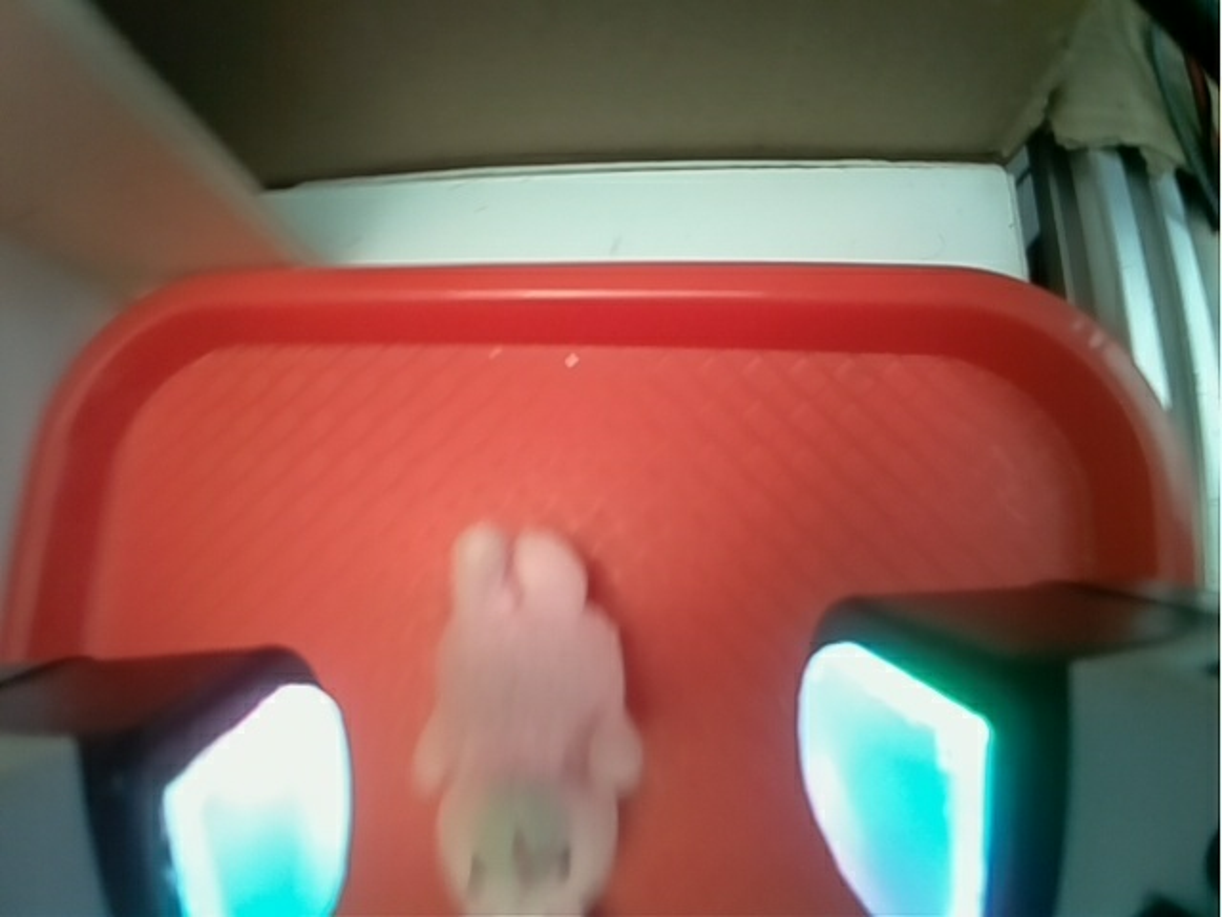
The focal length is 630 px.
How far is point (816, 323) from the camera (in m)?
0.158
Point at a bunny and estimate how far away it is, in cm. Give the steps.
Position in the image: (527, 740)
Edge pixels: (436, 708), (640, 747)
Size in pixels = √((640 − 436)² + (747 − 708)²) = 208 px
True size ≈ 4.3 cm
Depth = focal length × true size ÷ size in pixels = 630 × 4.3 ÷ 208 = 13.0 cm
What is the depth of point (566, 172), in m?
0.186
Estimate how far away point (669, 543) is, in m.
0.158
